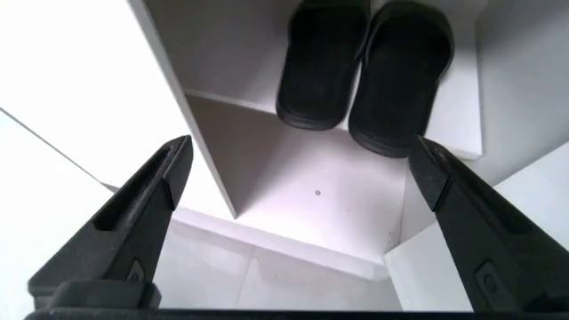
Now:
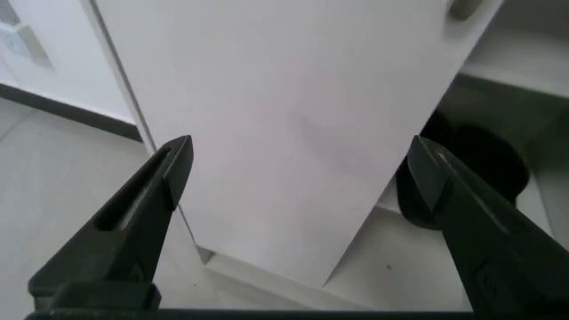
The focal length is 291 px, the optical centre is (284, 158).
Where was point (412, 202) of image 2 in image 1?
[292, 96]
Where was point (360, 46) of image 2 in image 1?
out of view
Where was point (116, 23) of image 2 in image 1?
out of view
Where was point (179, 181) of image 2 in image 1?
on the gripper
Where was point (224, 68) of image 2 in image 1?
out of view
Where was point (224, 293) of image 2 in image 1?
hidden
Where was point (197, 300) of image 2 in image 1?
hidden
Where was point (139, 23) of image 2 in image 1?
out of view
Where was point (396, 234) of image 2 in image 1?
[331, 161]
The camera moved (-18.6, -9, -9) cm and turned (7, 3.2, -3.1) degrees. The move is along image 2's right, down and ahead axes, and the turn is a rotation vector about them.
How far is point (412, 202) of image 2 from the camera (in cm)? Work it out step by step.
Match in image 1: (292, 96)
Lens distortion: small
With the camera's turn undone = (292, 96) rotated by (-7, -3.2, 3.1) degrees = (278, 132)
Shift in x = 278 - 412 = -134 px
Pixels from centre = 278 - 284 = -6 px
Depth = (focal length * move right - pixels from centre * move ahead) / shift = (291 * (-18.6) - (-6) * (-9)) / (-134) = (-5412.6 - 54) / (-134) = -5466.6 / (-134) = 40.8 cm
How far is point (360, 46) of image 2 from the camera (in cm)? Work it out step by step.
Match in image 1: out of view, so can't triangulate
Estimated depth: about 19.3 cm
